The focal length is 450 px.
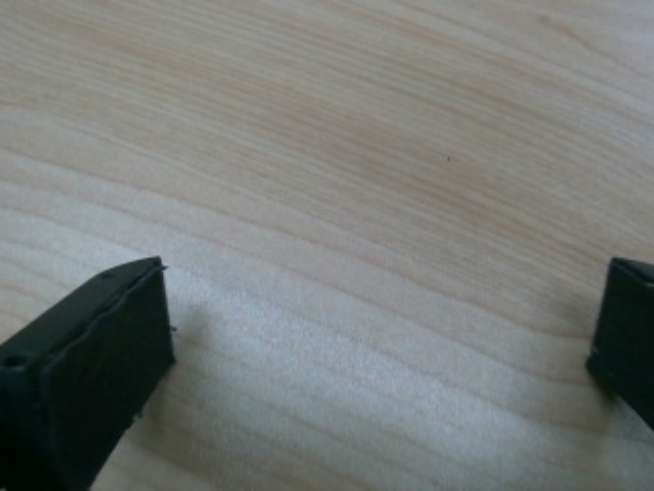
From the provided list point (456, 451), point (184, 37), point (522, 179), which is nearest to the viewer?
point (456, 451)

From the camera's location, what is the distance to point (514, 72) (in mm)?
130

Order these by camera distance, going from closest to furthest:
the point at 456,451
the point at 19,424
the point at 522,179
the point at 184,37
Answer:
1. the point at 19,424
2. the point at 456,451
3. the point at 522,179
4. the point at 184,37

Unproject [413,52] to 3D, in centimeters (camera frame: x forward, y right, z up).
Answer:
(13.4, 2.7, 5.9)

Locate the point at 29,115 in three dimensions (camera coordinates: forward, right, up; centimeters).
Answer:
(12.7, -8.4, 3.7)

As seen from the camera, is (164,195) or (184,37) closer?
(164,195)

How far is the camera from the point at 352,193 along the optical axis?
0.12m

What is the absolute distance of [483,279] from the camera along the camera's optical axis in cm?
10.5

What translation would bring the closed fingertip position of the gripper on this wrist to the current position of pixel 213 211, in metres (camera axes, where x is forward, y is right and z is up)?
(0.001, -0.041, 0.015)

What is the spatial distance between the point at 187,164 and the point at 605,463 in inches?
4.69

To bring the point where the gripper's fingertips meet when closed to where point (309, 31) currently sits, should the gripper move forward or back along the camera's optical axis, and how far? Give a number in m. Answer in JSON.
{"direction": "forward", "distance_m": 0.027}

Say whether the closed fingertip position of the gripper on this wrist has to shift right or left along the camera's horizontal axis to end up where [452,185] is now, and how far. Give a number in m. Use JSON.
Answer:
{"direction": "right", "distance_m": 0.020}

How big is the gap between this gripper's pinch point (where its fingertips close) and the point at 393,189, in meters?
0.02

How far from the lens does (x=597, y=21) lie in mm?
138

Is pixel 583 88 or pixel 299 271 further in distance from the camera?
pixel 583 88

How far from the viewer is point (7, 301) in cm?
10.5

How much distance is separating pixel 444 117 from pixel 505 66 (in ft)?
0.09

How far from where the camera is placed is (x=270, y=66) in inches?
5.23

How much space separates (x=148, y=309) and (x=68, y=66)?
0.10 m

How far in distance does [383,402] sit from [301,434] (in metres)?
0.02

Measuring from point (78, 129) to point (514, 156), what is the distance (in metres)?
0.12

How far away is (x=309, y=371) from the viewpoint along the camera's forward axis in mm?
97

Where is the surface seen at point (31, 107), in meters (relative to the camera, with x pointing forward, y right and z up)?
(0.129, -0.084, 0.039)

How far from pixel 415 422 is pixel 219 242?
0.201 ft

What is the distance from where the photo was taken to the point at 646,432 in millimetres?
90

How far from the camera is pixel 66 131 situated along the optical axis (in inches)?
4.91

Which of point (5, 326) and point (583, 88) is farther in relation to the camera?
point (583, 88)
